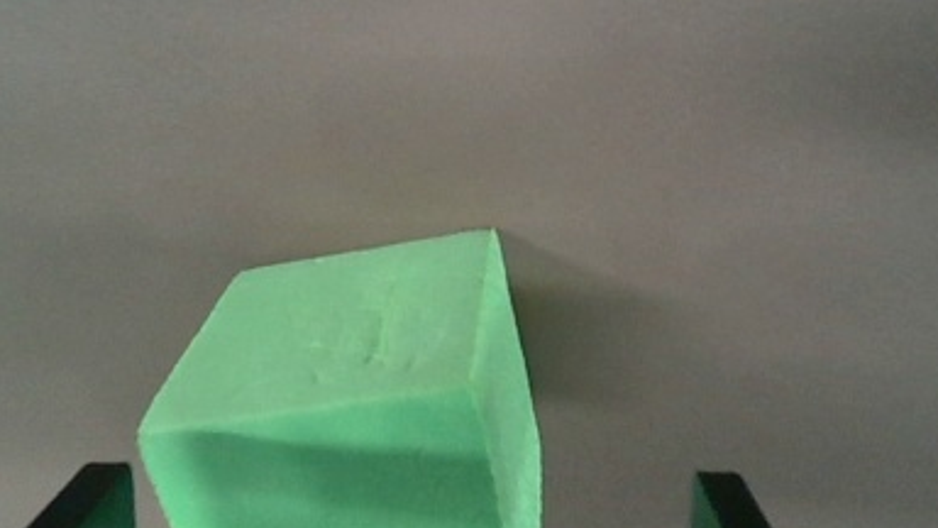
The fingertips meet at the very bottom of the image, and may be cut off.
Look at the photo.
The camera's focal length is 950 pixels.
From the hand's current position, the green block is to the left.
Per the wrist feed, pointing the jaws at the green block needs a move up.
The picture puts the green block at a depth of 15 cm.
